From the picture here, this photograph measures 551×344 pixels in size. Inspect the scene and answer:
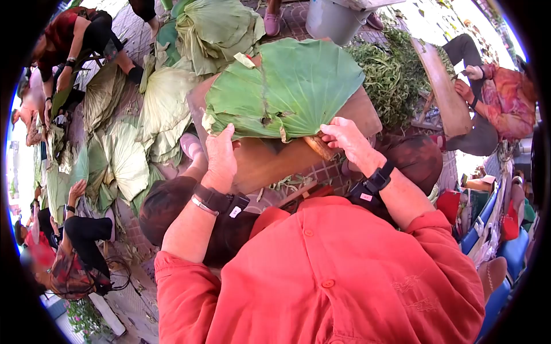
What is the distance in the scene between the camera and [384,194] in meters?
0.296

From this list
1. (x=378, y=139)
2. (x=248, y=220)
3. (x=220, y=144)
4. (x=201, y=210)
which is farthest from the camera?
(x=378, y=139)

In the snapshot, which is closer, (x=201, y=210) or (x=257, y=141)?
(x=201, y=210)

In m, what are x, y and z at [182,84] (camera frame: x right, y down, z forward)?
(-0.398, -0.342, 0.612)

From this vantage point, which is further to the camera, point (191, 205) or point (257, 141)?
point (257, 141)

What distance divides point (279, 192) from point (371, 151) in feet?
1.540

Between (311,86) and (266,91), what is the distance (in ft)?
0.376

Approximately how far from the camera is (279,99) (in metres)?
0.406

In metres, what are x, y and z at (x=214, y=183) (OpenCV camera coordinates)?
(-0.108, 0.032, 0.296)

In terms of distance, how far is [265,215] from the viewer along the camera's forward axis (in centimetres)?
40.3

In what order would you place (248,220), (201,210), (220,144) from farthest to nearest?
(248,220), (220,144), (201,210)

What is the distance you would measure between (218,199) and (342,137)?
10.23 inches

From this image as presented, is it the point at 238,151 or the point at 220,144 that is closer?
the point at 220,144

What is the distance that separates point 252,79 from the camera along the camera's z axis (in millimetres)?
413

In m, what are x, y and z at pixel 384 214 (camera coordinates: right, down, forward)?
(0.240, 0.109, 0.330)

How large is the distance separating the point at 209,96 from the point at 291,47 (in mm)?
263

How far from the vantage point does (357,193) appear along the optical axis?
1.080 feet

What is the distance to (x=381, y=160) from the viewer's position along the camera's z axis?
292mm

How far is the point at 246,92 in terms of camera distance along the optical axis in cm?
41.3

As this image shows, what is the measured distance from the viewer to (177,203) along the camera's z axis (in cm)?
32.4

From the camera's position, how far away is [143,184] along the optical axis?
652mm

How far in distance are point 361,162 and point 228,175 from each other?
0.837 feet

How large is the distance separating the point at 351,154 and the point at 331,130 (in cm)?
6.6
